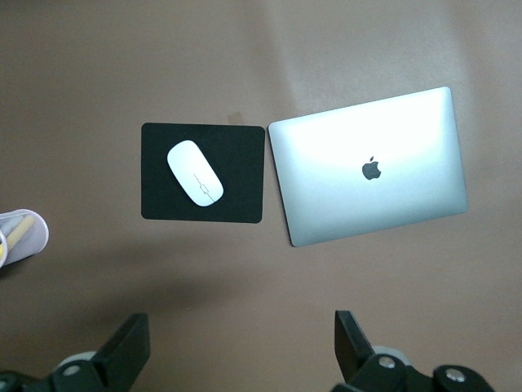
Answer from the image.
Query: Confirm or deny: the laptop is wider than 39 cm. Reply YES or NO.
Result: NO.
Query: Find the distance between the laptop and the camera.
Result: 52.0 cm.
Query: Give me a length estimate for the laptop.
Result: 30.1 cm.
